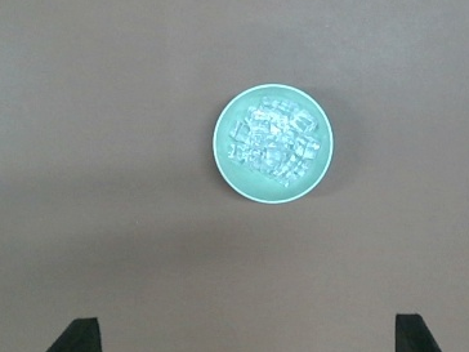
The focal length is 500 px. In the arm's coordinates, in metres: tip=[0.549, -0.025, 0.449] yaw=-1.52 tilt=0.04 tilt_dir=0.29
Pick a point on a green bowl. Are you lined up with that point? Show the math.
Green bowl: at (250, 185)
Where the gripper would land: (271, 163)
Gap right in the picture ≈ -0.025 m
Gap up in the picture ≈ -0.025 m
Picture right, in the arm's axes = (cos(yaw), sin(yaw)) = (cos(-1.52), sin(-1.52)) = (0.051, -0.999)
Picture up, in the arm's axes = (-sin(yaw), cos(yaw)) = (0.999, 0.051)
Move = gap right × picture right + gap up × picture up = -0.025 × (0.051, -0.999) + (-0.025) × (0.999, 0.051) = (-0.026, 0.024) m
New position = tip + move = (0.549, -0.025) + (-0.026, 0.024) = (0.523, -0.001) m
Length of the move = √((-0.026)² + 0.024²) = 0.035 m
Lined up (within 0.02 m)? 0.035 ≥ 0.02, so no
